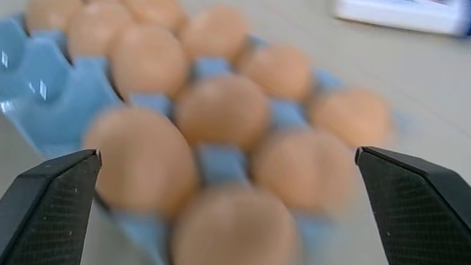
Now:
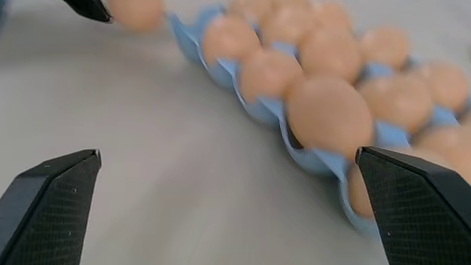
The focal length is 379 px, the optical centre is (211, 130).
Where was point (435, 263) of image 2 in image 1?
on the gripper
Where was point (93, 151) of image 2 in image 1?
on the gripper
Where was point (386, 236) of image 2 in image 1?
on the gripper
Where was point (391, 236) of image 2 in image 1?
on the gripper
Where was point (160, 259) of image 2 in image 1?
out of view
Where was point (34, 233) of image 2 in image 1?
on the gripper
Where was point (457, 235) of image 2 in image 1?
on the gripper
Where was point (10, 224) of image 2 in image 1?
on the gripper
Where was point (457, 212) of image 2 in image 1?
on the gripper
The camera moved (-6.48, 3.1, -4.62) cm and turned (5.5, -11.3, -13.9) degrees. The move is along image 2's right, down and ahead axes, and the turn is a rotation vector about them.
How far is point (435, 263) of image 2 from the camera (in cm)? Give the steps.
Same point in image 1: it moves with the camera, so can't triangulate
Depth by eye ≈ 7.0 cm
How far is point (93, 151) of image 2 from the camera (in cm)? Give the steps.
Same point in image 1: it moves with the camera, so can't triangulate
Depth by eye ≈ 10.0 cm
